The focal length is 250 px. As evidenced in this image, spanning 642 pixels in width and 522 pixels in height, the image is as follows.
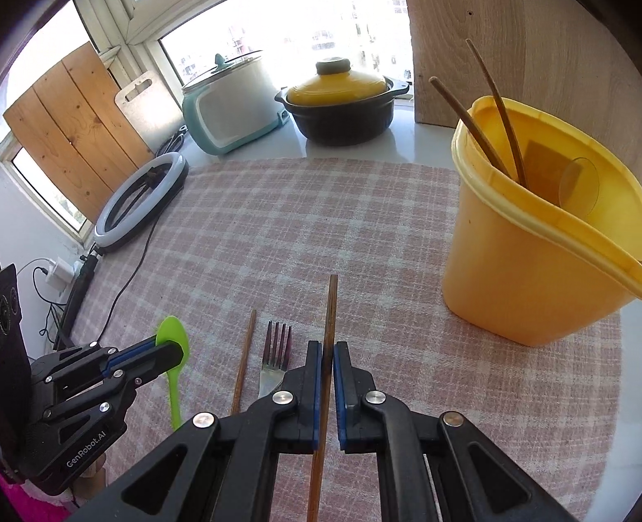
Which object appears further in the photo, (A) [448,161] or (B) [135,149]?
(B) [135,149]

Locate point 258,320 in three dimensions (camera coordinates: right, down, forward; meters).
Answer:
(-0.057, 0.054, 0.223)

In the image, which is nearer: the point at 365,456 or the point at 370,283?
the point at 365,456

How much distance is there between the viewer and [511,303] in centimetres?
12.0

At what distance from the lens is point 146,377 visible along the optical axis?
0.376 ft

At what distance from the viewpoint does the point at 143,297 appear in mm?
276

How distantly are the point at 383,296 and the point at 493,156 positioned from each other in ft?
0.474

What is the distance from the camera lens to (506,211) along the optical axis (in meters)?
0.074

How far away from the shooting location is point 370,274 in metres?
0.222

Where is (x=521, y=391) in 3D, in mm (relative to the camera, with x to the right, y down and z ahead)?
(161, 100, 134)

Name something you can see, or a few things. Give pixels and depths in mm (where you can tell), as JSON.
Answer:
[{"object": "brown chopstick", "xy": [332, 308]}, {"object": "metal fork", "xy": [276, 356], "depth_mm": 198}, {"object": "yellow tub", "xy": [526, 257], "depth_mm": 84}]

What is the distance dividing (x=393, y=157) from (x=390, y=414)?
0.313m

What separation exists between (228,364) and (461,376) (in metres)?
0.198

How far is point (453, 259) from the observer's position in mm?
151

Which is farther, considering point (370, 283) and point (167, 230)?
point (167, 230)

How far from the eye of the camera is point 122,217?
0.393m

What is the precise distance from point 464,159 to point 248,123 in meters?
0.398

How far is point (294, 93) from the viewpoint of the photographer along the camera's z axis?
0.303 metres
